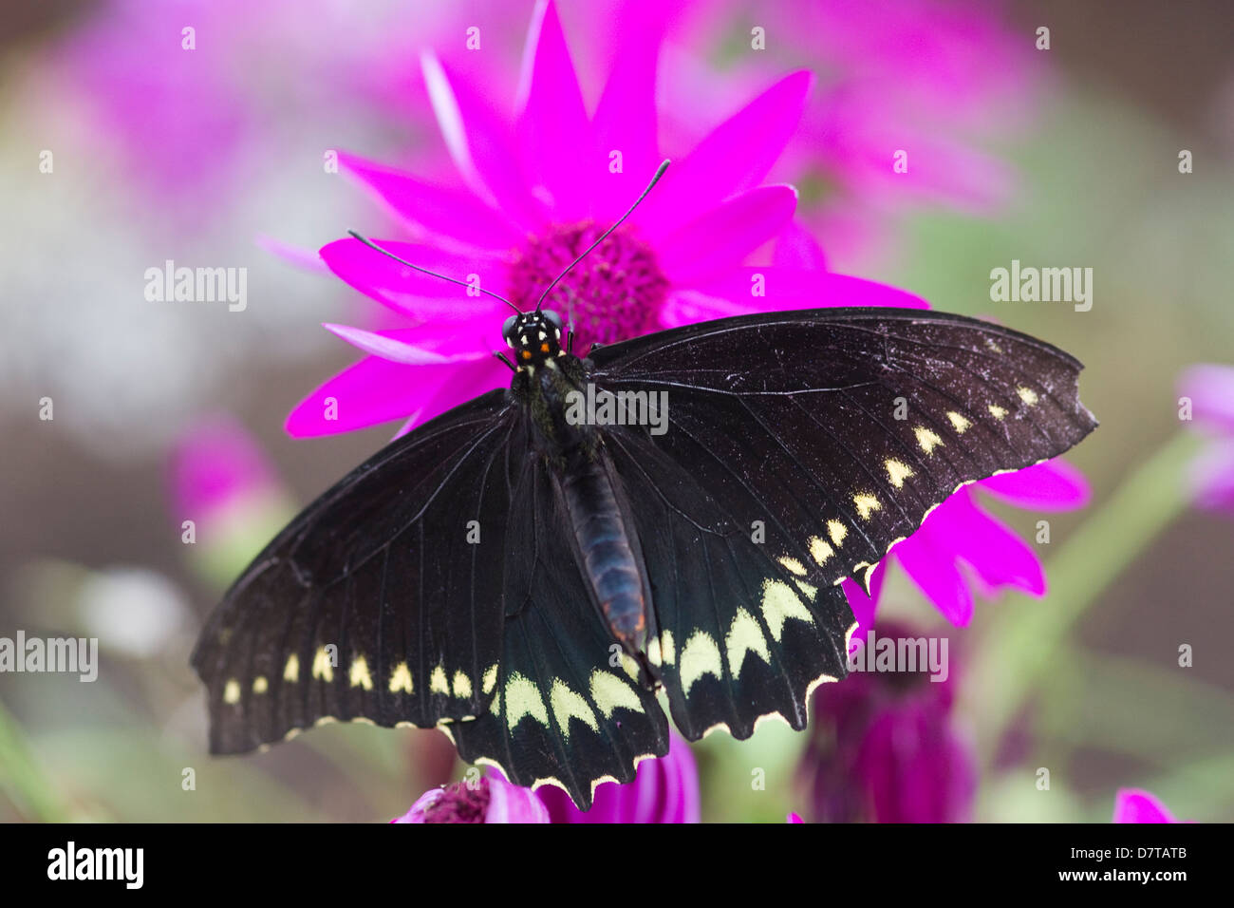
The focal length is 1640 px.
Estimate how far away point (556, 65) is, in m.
0.154
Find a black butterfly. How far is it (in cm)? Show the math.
Location: (625, 538)
Edge pixels: (211, 698), (1075, 365)
Size in pixels = sqrt((1075 - 211)^2 + (698 - 365)^2) = 926 px
Actual size ≈ 9.0 cm
Depth = focal length * actual size / size in pixels = 1640 * 9.0 / 926 = 15.9 cm
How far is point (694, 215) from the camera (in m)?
0.158
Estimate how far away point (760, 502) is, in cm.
16.2
